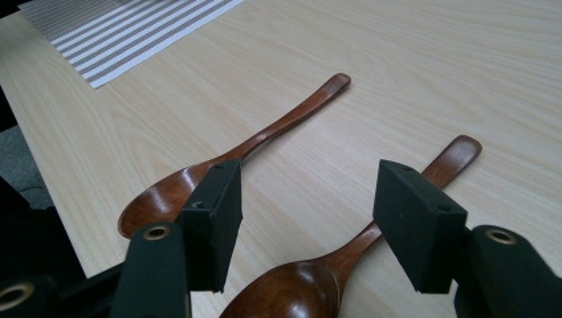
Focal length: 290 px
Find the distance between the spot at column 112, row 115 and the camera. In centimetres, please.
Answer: 24.9 cm
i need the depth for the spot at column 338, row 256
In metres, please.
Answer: 0.140 m
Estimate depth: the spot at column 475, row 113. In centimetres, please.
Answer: 19.0 cm
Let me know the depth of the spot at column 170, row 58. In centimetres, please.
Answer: 28.9 cm
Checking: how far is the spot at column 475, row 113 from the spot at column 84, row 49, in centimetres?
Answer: 39.6 cm
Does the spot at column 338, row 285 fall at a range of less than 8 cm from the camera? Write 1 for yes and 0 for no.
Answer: 0
